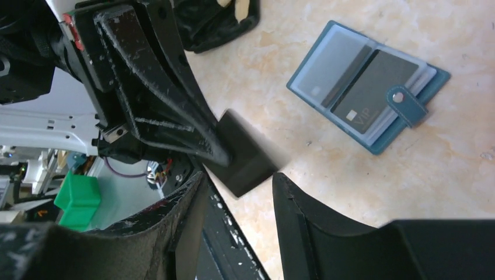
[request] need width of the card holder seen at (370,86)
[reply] 10.0 cm
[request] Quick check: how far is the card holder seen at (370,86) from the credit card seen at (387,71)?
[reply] 2.2 cm
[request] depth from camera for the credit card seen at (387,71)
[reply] 26.7 cm
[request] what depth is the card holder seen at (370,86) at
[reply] 27.7 cm
